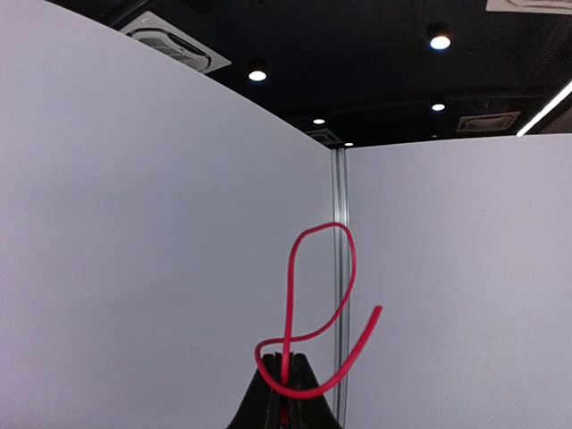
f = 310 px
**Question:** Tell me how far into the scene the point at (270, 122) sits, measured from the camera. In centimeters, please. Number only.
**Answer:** 45.6

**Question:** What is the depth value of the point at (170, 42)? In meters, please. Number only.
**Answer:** 1.860

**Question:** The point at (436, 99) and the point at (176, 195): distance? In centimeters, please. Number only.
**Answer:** 366.5

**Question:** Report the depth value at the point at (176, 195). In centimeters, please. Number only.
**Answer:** 28.7

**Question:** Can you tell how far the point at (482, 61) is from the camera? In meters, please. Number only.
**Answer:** 2.785

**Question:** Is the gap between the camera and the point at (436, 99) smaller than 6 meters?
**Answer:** yes

